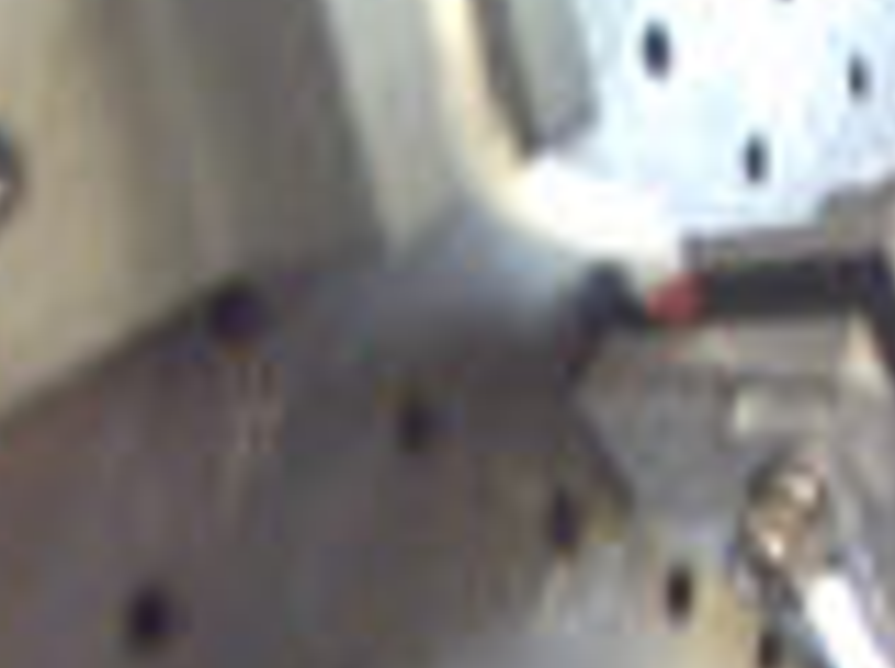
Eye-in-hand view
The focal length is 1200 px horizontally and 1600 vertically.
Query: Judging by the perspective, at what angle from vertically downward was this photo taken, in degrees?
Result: 41
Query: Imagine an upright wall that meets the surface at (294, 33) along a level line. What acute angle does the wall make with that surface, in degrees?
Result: 1
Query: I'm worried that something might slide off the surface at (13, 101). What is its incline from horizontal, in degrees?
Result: 1
